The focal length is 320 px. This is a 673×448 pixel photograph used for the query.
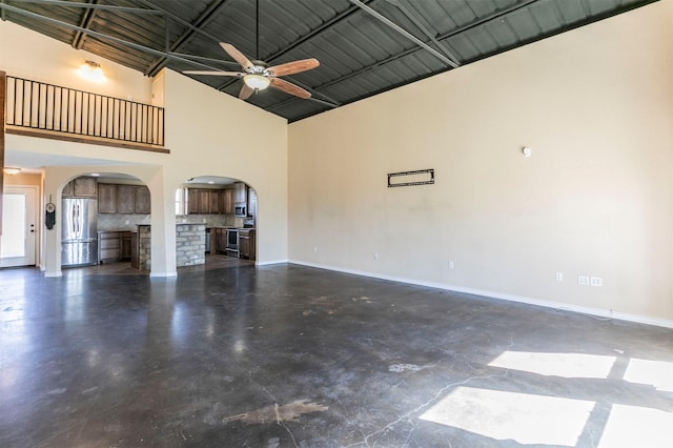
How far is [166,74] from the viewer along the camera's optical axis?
721 centimetres

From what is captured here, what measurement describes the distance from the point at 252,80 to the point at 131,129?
4.24 meters

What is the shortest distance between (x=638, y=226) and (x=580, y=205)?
2.21 ft

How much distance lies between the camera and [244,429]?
212 cm

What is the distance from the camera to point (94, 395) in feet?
8.22

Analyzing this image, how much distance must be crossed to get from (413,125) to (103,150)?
241 inches

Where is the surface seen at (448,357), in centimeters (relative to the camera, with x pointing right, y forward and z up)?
(112, 323, -133)

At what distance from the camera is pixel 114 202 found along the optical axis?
30.7 ft

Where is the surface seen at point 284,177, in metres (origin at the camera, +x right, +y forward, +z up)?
(-1.53, 9.52, 1.38)

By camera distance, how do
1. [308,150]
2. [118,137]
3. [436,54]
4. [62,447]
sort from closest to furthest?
1. [62,447]
2. [436,54]
3. [118,137]
4. [308,150]

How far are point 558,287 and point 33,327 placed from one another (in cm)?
715

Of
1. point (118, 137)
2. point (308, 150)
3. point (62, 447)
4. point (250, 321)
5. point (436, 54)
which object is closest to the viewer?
point (62, 447)

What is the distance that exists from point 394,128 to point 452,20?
233 cm

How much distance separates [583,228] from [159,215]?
309 inches

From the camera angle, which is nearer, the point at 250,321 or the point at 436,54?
the point at 250,321

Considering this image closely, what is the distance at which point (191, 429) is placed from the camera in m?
2.11

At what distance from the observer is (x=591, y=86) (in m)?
4.51

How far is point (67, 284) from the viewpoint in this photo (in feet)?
21.2

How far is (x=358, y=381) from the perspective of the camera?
9.05ft

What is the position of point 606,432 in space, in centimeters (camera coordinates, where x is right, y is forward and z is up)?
(175, 209, -135)

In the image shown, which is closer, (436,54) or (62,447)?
(62,447)

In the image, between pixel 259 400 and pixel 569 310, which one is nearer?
pixel 259 400

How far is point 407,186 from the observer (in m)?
6.69
